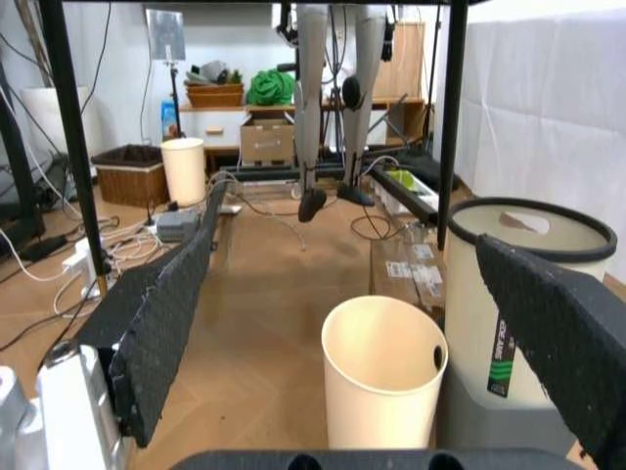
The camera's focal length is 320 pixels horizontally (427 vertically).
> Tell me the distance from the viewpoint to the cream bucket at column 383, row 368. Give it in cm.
about 69.5 cm
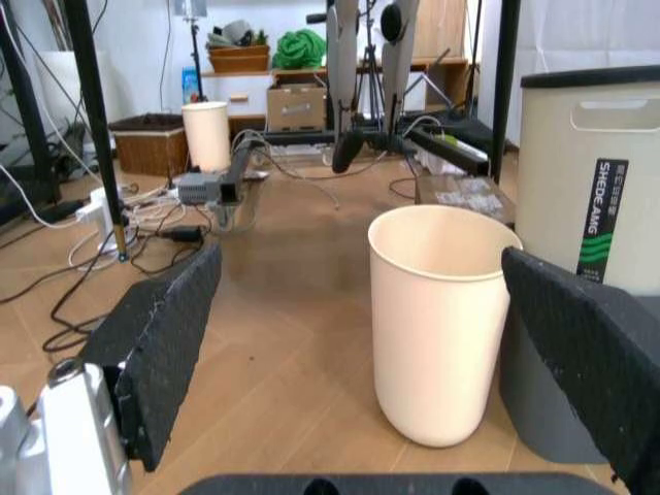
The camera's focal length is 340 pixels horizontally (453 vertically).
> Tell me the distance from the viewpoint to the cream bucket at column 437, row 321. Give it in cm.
about 45.1 cm
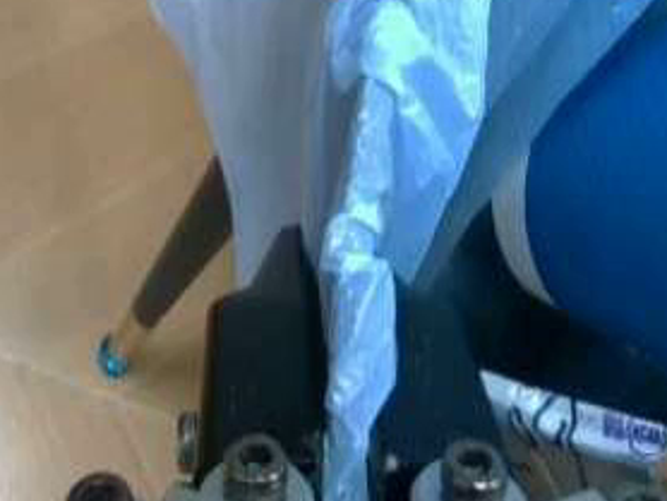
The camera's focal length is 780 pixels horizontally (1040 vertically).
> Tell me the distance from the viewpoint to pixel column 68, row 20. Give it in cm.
about 84.0 cm
